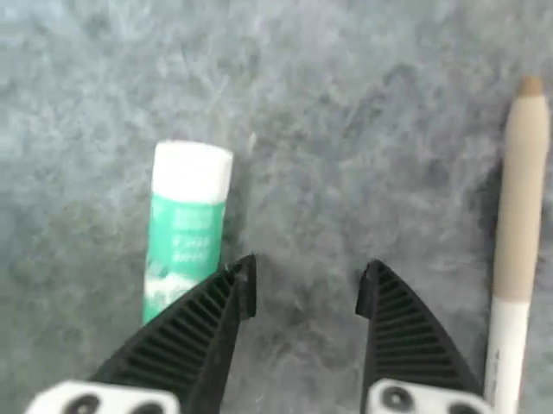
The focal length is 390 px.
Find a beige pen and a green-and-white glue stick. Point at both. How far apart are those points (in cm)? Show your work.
Beige pen: pixel (527, 134), depth ≈ 11.6 cm
Green-and-white glue stick: pixel (191, 176), depth ≈ 11.5 cm
Difference in the image plane ≈ 10.0 cm
Depth difference = 11.6 - 11.5 = 0.1 cm
Distance = √(difference in the image plane² + depth difference²) = √(10.0² + 0.1²) = 10.0 cm
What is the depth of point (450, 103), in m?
0.123
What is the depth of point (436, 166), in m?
0.128
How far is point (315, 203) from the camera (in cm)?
13.1
